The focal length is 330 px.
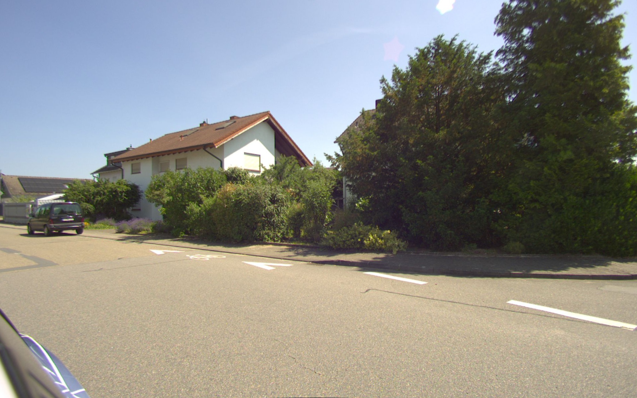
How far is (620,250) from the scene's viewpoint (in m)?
8.33

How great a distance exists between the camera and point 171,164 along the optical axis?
85.4 ft

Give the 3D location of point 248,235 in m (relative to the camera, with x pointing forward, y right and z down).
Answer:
(13.08, -2.55, 1.47)

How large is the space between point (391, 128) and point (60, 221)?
692 inches

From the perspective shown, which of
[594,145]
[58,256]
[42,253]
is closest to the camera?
[594,145]

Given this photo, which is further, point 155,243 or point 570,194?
point 155,243

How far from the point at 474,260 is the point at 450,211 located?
3.33 m

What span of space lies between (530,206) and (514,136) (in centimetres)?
195

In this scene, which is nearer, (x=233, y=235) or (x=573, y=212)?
(x=573, y=212)

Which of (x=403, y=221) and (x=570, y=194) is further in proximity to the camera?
(x=403, y=221)

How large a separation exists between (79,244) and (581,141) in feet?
59.7

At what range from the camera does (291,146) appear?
91.4ft

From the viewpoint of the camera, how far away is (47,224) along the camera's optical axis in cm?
1728

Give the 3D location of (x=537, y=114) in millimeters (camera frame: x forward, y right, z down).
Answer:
(9573, 6483, -2333)

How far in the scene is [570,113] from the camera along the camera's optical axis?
8738 millimetres

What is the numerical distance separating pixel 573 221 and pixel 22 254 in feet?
54.4

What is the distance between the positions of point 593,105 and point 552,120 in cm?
137

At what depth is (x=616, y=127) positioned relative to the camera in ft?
26.5

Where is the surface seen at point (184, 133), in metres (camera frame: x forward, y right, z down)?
(30.90, -12.08, -5.86)

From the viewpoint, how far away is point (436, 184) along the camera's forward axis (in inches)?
395

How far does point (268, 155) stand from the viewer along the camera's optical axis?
86.2 feet

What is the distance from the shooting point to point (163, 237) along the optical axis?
16.3 metres

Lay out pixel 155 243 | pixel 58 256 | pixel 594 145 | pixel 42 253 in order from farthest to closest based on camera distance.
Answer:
pixel 155 243
pixel 42 253
pixel 58 256
pixel 594 145
